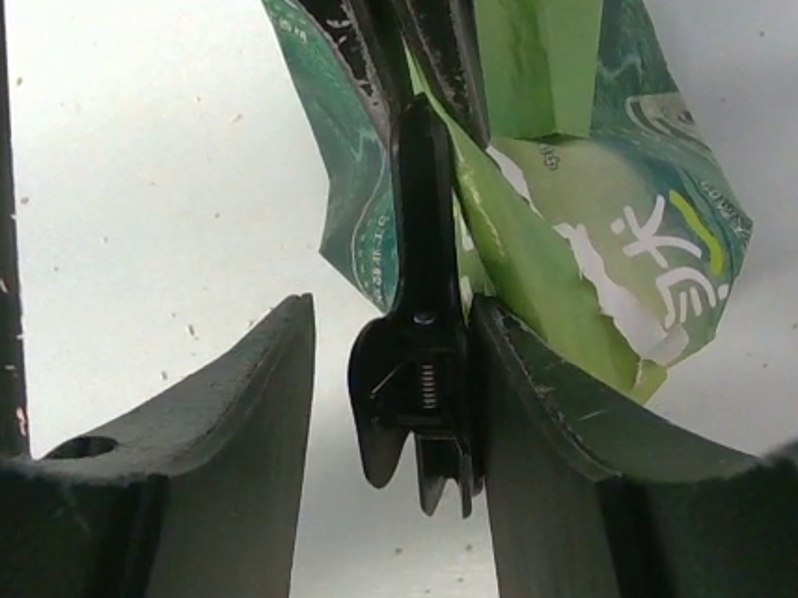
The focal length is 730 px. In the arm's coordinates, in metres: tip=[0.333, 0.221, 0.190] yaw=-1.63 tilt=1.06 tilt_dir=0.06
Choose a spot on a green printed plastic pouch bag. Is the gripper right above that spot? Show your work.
Green printed plastic pouch bag: pixel (605, 226)
Spot straight below the gripper: (390, 313)
Offset right in the image ≈ 0.047 m
Offset up in the image ≈ 0.024 m
Image right, in the arm's axes = (cos(yaw), sin(yaw)) = (cos(-1.63), sin(-1.63)) = (-0.059, -0.998)
Image up, in the arm's axes = (-sin(yaw), cos(yaw)) = (0.998, -0.059)
Move = offset right × image right + offset up × image up = 0.047 × (-0.059, -0.998) + 0.024 × (0.998, -0.059) = (0.021, -0.048) m
Target = tip + move = (0.333, 0.221) + (0.021, -0.048) = (0.354, 0.173) m
Length of the move = √(0.021² + (-0.048)²) = 0.052 m
Lined up (within 0.02 m)? 0.052 ≥ 0.02, so no
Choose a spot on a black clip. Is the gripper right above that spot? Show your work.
Black clip: pixel (411, 356)
Spot straight below the gripper: (390, 313)
Offset right in the image ≈ 0.007 m
Offset up in the image ≈ -0.009 m
Image right, in the arm's axes = (cos(yaw), sin(yaw)) = (cos(-1.63), sin(-1.63)) = (-0.059, -0.998)
Image up, in the arm's axes = (-sin(yaw), cos(yaw)) = (0.998, -0.059)
Move = offset right × image right + offset up × image up = 0.007 × (-0.059, -0.998) + (-0.009) × (0.998, -0.059) = (-0.009, -0.006) m
Target = tip + move = (0.333, 0.221) + (-0.009, -0.006) = (0.324, 0.215) m
Length of the move = √((-0.009)² + (-0.006)²) = 0.011 m
Lined up (within 0.02 m)? 0.011 < 0.02, so yes
